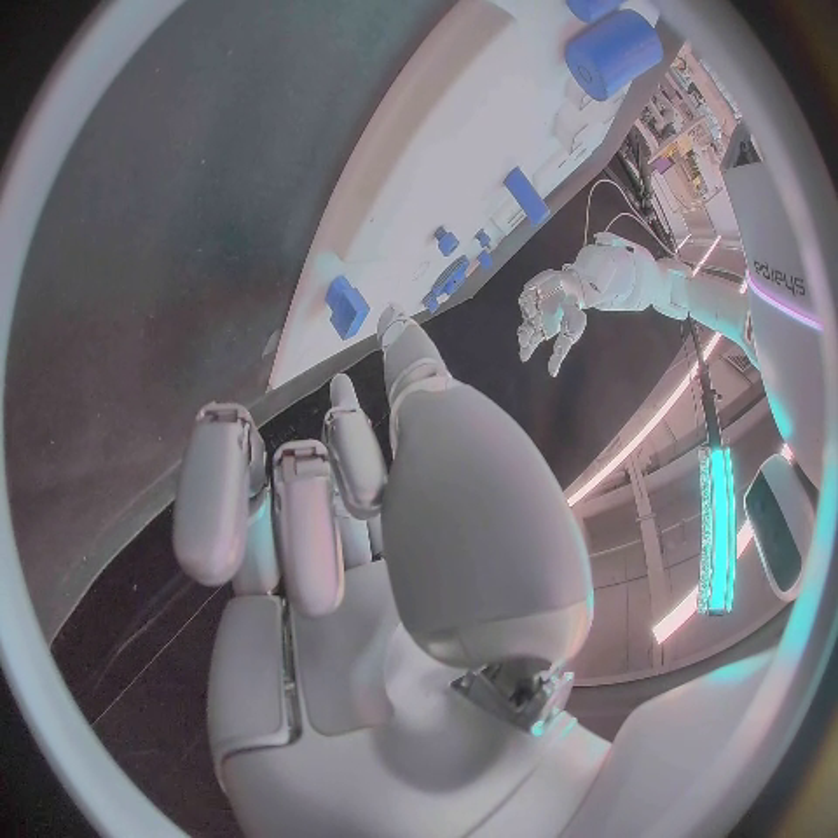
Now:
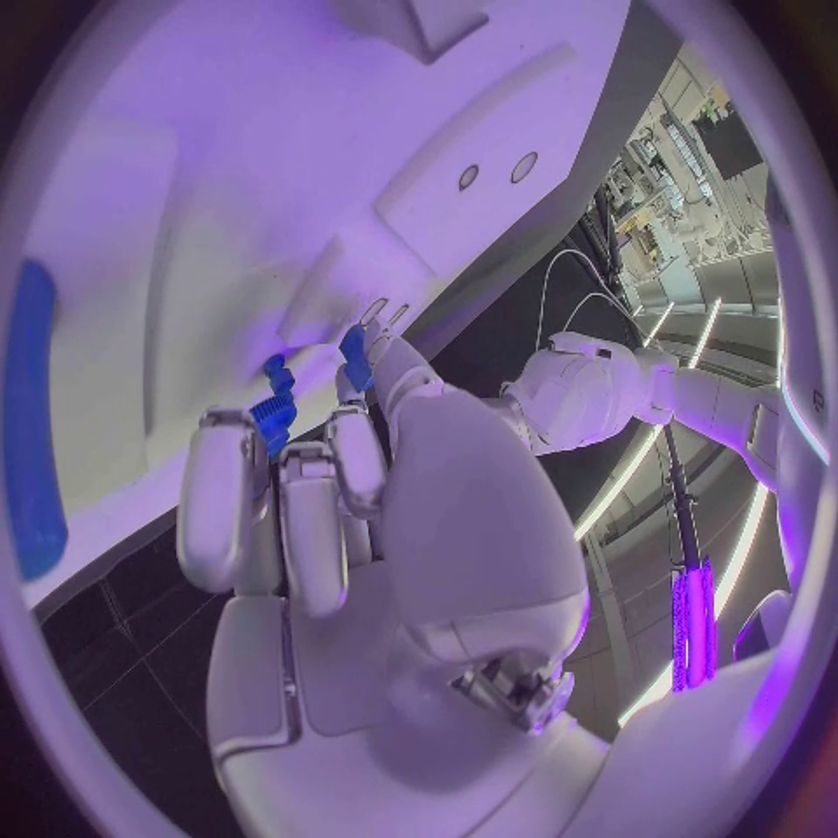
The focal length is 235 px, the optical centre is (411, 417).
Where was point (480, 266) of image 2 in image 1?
[548, 194]
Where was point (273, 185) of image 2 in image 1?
[520, 166]
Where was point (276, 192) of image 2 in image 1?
[519, 168]
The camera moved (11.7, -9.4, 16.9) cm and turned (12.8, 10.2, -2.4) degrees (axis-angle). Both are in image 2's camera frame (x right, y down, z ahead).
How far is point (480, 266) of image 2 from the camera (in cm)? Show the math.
Match in image 1: (548, 194)
Lens distortion: too large to triangulate
Estimated depth: about 24.9 cm
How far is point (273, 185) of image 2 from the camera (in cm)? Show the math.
Match in image 1: (520, 166)
Lens distortion: too large to triangulate
Estimated depth: about 4.7 cm
